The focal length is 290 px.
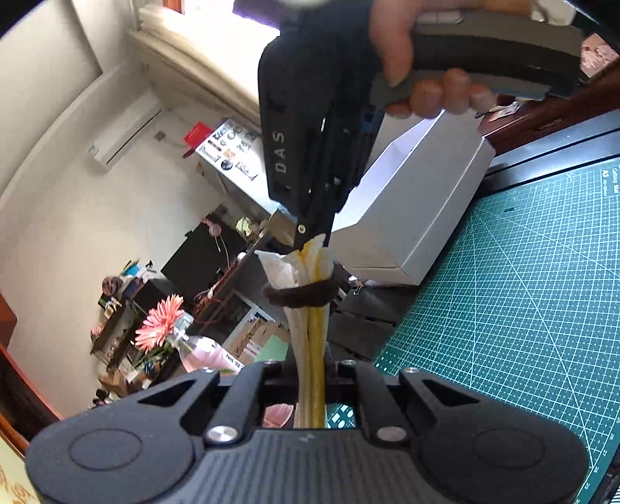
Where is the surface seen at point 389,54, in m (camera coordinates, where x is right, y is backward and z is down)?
(0.035, -0.090, -0.096)

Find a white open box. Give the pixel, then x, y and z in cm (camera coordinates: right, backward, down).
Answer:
(419, 217), at (14.4, -34.8, -8.2)

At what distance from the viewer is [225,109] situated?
1.581 m

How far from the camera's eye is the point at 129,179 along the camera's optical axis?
6.362ft

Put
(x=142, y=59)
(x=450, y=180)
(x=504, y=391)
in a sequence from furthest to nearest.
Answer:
(x=142, y=59) > (x=450, y=180) > (x=504, y=391)

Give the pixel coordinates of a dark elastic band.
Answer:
(298, 295)

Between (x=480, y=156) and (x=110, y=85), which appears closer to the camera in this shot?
(x=480, y=156)

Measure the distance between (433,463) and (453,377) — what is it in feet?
0.676

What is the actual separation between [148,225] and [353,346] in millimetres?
2120

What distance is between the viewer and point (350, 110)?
0.123m

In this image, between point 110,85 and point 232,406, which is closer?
point 232,406

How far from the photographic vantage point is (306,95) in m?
0.103

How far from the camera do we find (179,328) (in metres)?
0.383

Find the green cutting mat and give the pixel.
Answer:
[523,310]

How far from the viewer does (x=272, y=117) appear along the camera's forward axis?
111 mm

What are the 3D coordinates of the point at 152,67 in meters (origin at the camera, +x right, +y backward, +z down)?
(-1.200, -1.509, -1.647)

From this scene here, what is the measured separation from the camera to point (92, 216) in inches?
72.96

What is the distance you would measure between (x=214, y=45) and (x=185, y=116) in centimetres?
94.7

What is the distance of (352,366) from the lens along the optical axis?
0.334 feet

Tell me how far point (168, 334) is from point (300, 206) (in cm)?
30.4

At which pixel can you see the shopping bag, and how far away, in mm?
(310, 330), 100 mm
